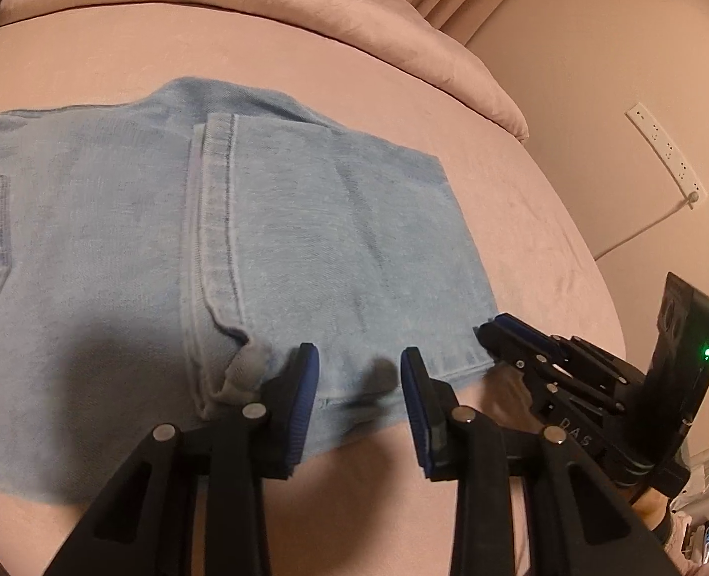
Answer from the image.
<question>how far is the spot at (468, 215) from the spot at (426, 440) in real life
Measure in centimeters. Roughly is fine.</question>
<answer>24 cm or so.</answer>
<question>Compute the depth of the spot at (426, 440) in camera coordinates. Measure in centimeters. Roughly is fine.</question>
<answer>It's about 7 cm away.</answer>
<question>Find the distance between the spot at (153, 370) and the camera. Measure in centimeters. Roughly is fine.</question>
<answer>It's roughly 9 cm from the lens.</answer>
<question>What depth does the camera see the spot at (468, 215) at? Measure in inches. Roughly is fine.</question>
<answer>It's 11 in away.</answer>
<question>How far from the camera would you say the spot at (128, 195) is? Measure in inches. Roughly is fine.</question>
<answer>Roughly 4 in from the viewpoint.</answer>
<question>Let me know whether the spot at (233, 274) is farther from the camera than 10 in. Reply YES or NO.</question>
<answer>NO</answer>
